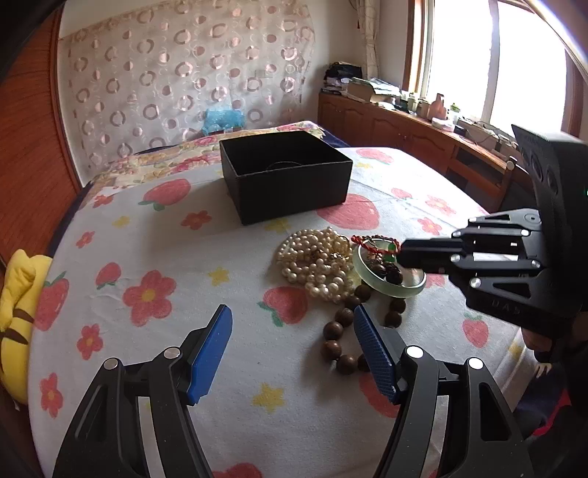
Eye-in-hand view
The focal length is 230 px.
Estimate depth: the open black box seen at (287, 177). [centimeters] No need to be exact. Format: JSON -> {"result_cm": 21}
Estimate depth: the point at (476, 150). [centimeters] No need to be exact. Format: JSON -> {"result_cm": 84}
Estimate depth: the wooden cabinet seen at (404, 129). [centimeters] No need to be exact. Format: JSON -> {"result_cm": 124}
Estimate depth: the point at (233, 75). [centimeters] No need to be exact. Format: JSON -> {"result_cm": 150}
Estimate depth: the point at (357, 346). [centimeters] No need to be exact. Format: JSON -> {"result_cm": 14}
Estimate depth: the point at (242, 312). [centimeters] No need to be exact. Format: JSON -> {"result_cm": 16}
